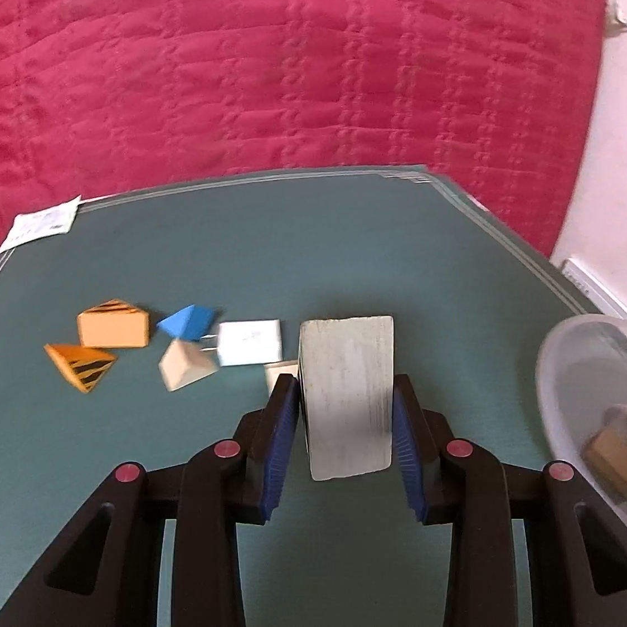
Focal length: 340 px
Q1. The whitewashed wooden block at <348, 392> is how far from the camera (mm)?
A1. It's 108 mm away.

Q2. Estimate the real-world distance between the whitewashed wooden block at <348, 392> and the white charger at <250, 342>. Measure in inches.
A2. About 5.7 in.

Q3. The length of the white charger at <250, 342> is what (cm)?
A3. Roughly 4.8 cm.

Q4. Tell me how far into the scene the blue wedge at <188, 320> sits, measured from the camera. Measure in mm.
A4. Roughly 233 mm from the viewpoint.

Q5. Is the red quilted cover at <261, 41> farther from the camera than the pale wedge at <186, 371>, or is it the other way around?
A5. The red quilted cover is further away.

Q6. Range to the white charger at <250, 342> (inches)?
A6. It's about 9.3 in away.

